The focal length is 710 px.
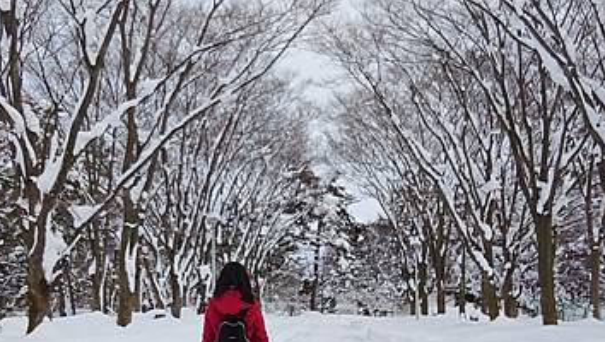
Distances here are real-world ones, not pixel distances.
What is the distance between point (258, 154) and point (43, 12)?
1149 centimetres

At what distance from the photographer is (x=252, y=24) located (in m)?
14.0

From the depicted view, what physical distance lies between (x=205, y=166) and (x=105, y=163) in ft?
10.3

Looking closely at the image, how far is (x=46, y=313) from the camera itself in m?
11.9

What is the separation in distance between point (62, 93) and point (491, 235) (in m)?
12.0

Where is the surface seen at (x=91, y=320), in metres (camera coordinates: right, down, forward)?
(-4.16, 2.94, 13.73)

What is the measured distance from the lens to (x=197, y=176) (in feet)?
75.2

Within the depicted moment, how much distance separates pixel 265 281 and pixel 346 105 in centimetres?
3200

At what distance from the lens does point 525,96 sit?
641 inches

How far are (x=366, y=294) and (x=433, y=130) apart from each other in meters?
40.8

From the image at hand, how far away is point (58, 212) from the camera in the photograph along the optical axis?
26.5 meters

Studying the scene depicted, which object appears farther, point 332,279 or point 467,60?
point 332,279

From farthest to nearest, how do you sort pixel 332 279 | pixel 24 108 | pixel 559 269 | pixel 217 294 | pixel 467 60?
pixel 332 279
pixel 559 269
pixel 467 60
pixel 24 108
pixel 217 294

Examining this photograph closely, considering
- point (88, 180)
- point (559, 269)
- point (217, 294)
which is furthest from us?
point (559, 269)

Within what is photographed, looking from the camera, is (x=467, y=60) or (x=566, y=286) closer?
(x=467, y=60)

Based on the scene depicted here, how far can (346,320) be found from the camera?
3908 cm

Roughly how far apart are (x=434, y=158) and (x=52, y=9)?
12378 mm

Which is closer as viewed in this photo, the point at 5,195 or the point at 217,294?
the point at 217,294

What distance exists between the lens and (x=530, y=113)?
62.6 ft

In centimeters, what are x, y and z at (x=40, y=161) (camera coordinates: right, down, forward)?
(-467, -17, 1247)

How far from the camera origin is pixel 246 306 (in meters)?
5.35

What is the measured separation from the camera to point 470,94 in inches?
764

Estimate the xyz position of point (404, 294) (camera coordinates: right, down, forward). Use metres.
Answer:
(8.05, 9.87, 57.04)
